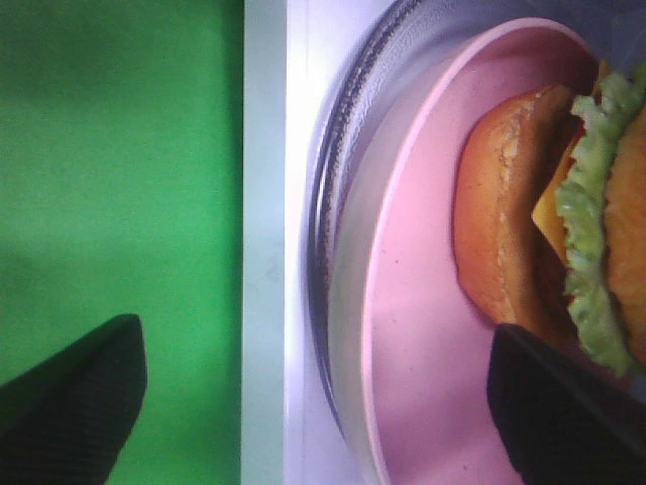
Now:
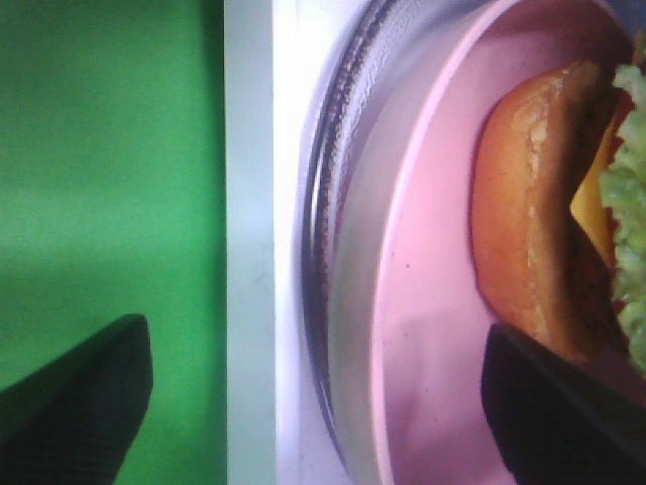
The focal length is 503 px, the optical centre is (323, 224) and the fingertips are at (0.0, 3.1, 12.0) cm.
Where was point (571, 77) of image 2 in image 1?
[543, 100]
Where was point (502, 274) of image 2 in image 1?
[477, 270]
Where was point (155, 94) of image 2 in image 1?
[183, 108]
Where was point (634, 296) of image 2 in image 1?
[582, 291]
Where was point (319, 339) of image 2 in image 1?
[321, 321]
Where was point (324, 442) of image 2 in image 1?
[324, 410]
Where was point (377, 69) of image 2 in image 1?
[373, 92]
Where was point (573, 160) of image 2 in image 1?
[541, 173]
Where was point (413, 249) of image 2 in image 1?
[401, 247]
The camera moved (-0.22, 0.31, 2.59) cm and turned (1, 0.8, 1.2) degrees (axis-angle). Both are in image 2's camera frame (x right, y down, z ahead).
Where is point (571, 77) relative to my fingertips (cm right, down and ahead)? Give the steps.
In image 1: (543, 100)
Lens distortion: small
With the camera's turn undone = (543, 100) rotated by (-1, -0.8, -1.2) degrees = (531, 106)
Shift in x = 531 − 571 = -40 px
Pixels from centre = 531 − 323 = 208 px
Depth = (focal length × move right − pixels from centre × move ahead) / shift = (503 × (-0.22) − 208 × 2.59) / (-40) = (-110.66 − 538.72) / (-40) = -649.38 / (-40) = 16.2 cm
Right of the camera = (x − centre x) × depth / focal length = (571 − 323) × 16.2 / 503 = 8.0 cm
Down from the camera = (y − centre y) × depth / focal length = (77 − 224) × 16.2 / 503 = -4.7 cm
From the fingertips = (right, down, depth) − fingertips = (8.0, -4.7, 16.2) − (0.0, 3.1, 12.0) = (8.0, -7.8, 4.2) cm
Would the fingertips close on that exact spot? no
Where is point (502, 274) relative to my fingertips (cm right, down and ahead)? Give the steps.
In image 1: (477, 270)
Lens distortion: small
With the camera's turn undone = (477, 270) rotated by (-1, -0.8, -1.2) degrees = (471, 275)
Shift in x = 471 − 502 = -31 px
Pixels from centre = 471 − 323 = 148 px
Depth = (focal length × move right − pixels from centre × move ahead) / shift = (503 × (-0.22) − 148 × 2.59) / (-31) = (-110.66 − 383.32) / (-31) = -493.98 / (-31) = 15.9 cm
Right of the camera = (x − centre x) × depth / focal length = (502 − 323) × 15.9 / 503 = 5.7 cm
Down from the camera = (y − centre y) × depth / focal length = (274 − 224) × 15.9 / 503 = 1.6 cm
From the fingertips = (right, down, depth) − fingertips = (5.7, 1.6, 15.9) − (0.0, 3.1, 12.0) = (5.7, -1.5, 3.9) cm
Would the fingertips close on that exact spot? no
